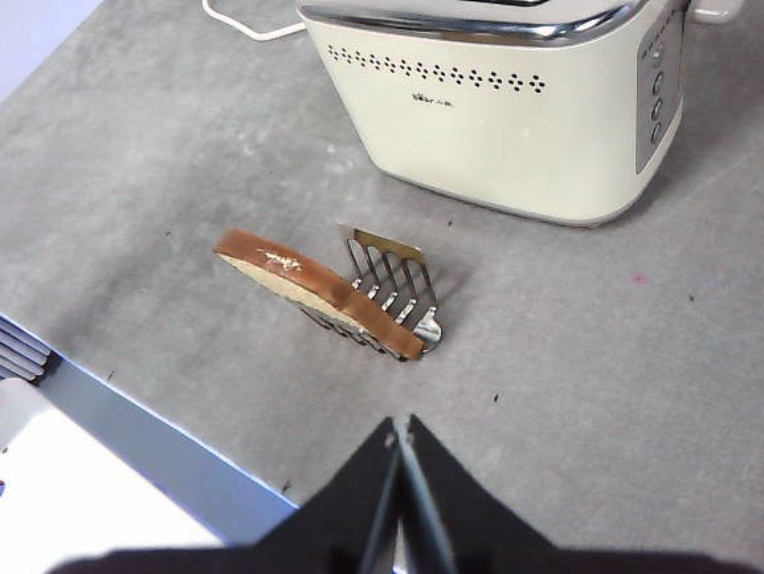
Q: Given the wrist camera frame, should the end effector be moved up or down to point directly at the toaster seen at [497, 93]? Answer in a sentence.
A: It has to go up to point at the toaster seen at [497, 93].
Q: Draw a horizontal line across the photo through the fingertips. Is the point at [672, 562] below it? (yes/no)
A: Yes.
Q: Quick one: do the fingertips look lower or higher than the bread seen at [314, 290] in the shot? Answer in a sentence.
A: In the shot, the fingertips appear lower than the bread seen at [314, 290].
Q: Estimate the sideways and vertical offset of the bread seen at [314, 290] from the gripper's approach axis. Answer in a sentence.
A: To center the bread seen at [314, 290] on the tool axis, the gripper moves 49 mm left and 34 mm down.
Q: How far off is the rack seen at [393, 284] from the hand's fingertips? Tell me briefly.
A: approx 365 mm
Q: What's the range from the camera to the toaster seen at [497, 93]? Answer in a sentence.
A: I'd estimate 366 mm.
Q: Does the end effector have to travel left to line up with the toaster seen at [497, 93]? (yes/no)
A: no
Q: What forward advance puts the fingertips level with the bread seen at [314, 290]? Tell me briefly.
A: Roughly 209 mm ahead of the tips.
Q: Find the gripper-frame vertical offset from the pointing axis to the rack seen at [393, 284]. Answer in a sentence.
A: The gripper's vertical error to the rack seen at [393, 284], expressed in its own frame, is 79 mm down.
